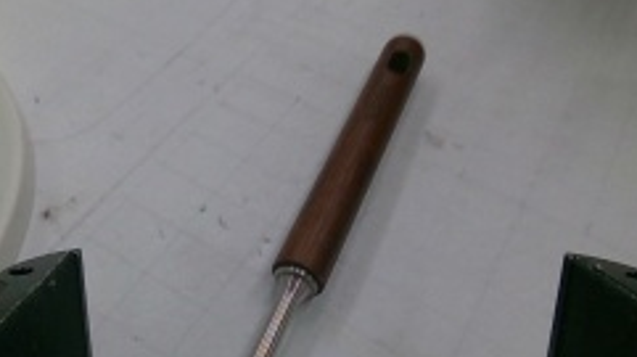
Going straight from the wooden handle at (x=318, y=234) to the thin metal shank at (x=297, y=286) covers 0.02 m.
